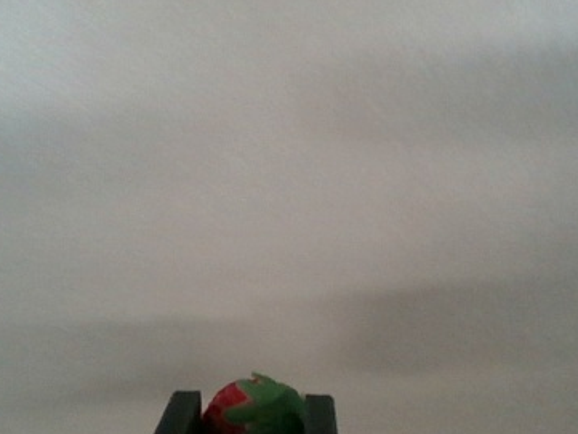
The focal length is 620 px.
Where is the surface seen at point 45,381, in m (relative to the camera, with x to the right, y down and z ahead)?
(-0.095, 0.064, 0.240)

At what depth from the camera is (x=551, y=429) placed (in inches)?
9.48

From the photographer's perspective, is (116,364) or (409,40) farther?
(116,364)

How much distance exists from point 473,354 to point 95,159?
0.514 ft

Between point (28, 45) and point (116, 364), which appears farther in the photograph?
point (116, 364)

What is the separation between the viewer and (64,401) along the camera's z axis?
0.242 metres

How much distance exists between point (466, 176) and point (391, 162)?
27 mm

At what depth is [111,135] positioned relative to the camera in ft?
0.714

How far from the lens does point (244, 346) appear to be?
23.5 cm

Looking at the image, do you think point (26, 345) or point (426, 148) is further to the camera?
point (26, 345)

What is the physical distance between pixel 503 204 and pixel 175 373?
13.8 centimetres

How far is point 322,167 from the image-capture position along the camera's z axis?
0.717 ft

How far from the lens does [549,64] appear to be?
0.684 ft

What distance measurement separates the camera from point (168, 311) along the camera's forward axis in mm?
233

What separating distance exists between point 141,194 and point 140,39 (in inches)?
2.11

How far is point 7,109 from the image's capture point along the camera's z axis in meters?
0.216

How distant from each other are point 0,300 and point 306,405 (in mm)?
139

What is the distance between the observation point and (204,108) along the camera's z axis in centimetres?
21.5

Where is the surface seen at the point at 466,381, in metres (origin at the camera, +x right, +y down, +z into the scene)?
(0.068, 0.063, 0.237)

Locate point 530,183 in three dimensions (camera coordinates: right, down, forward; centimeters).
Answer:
(8.5, -1.2, 21.8)

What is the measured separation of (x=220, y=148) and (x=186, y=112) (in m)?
0.017
